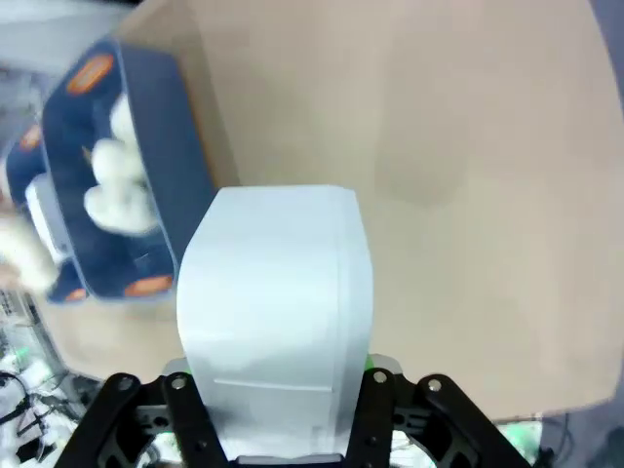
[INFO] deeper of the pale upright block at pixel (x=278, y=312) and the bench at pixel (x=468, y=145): the bench
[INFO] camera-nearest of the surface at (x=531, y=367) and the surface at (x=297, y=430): the surface at (x=297, y=430)
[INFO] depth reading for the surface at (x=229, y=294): 76 mm
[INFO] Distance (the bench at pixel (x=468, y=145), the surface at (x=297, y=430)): 254 mm
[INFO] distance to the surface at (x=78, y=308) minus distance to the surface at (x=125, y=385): 528 mm
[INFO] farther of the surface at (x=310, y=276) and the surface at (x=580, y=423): the surface at (x=580, y=423)
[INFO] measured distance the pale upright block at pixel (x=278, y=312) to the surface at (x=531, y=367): 331 mm
